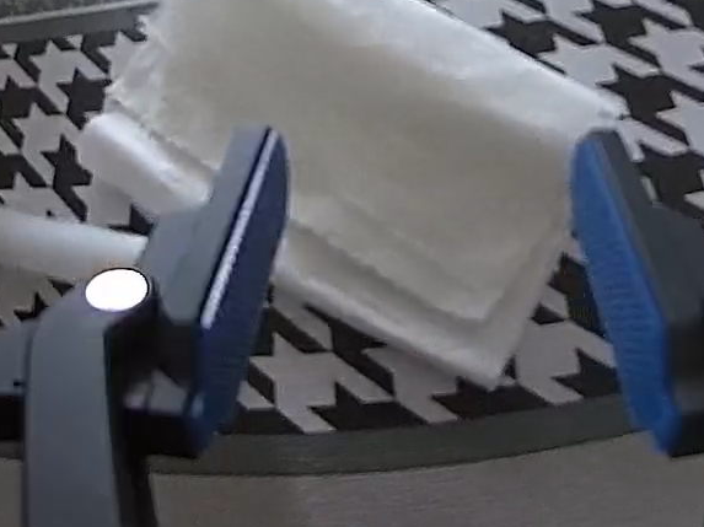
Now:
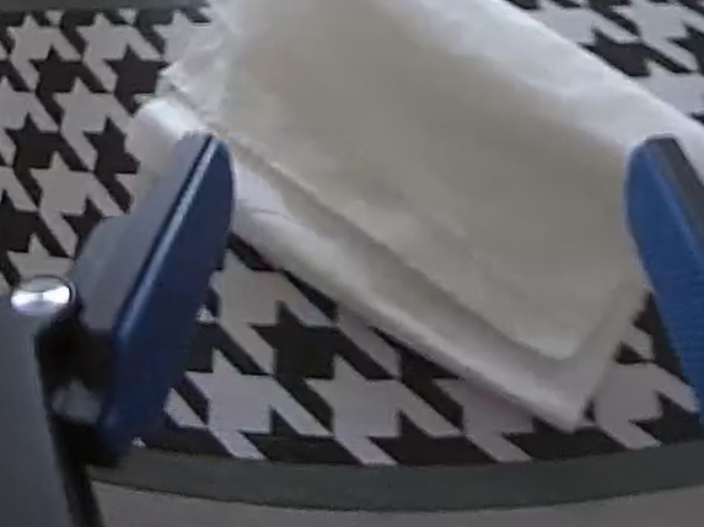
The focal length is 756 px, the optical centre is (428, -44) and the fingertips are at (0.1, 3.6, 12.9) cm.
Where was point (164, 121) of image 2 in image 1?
[110, 133]
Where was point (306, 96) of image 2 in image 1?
[232, 99]
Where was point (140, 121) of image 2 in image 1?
[89, 135]
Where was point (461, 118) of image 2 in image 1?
[372, 106]
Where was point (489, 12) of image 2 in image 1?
[394, 6]
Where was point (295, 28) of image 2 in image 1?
[217, 38]
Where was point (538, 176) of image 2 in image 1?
[445, 154]
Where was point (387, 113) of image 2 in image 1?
[301, 107]
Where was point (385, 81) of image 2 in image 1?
[301, 78]
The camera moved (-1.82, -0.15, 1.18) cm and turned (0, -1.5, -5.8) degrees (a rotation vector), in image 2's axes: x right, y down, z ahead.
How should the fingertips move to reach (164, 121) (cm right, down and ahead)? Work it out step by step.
Match in image 1: (110, 133)
Lens distortion: too large to triangulate
Depth by eye ≈ 15.8 cm
Right of the camera ≈ -5.9 cm
Down from the camera ≈ 3.7 cm
Offset = (right, down, depth) - fingertips = (-5.9, 3.7, 15.8) - (0.1, 3.6, 12.9) = (-6.0, 0.1, 2.9) cm
Between the fingers? no
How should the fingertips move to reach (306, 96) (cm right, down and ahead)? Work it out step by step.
Match in image 1: (232, 99)
Lens distortion: too large to triangulate
Depth by eye ≈ 15.7 cm
Right of the camera = (x - centre x) * depth / focal length = (306 - 428) * 15.7 / 756 = -2.5 cm
Down from the camera = (y - centre y) * depth / focal length = (96 - (-44)) * 15.7 / 756 = 2.9 cm
Offset = (right, down, depth) - fingertips = (-2.5, 2.9, 15.7) - (0.1, 3.6, 12.9) = (-2.6, -0.7, 2.8) cm
Between the fingers? no
